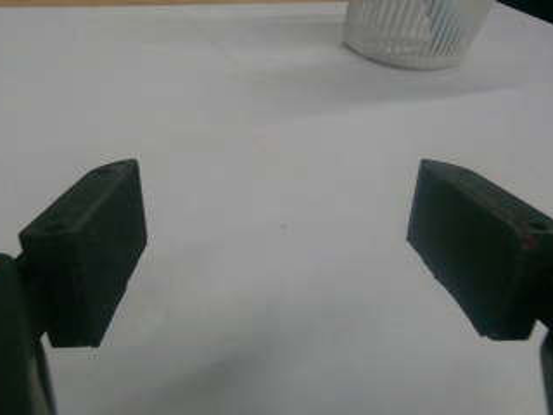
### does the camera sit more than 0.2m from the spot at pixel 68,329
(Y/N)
N

